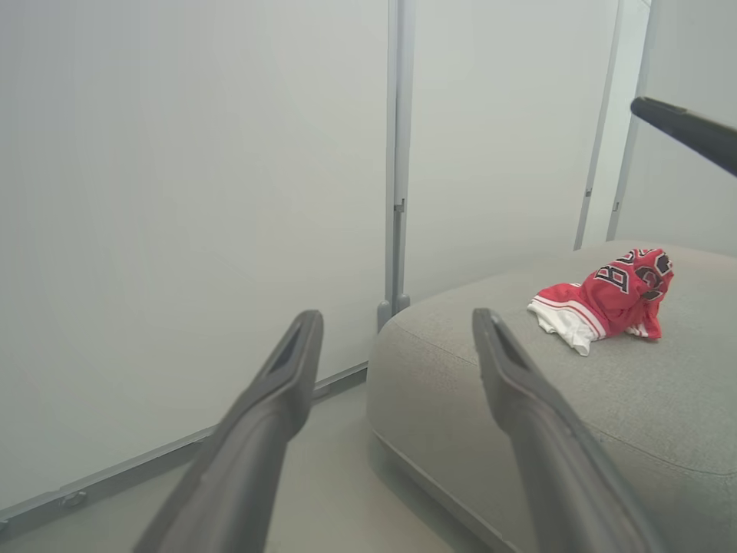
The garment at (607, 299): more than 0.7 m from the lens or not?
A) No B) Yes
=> A
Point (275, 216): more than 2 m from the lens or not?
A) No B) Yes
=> A
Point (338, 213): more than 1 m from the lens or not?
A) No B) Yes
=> A
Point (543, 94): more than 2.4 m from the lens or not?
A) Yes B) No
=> B
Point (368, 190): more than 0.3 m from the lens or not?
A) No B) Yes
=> B
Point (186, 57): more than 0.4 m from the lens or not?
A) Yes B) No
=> A
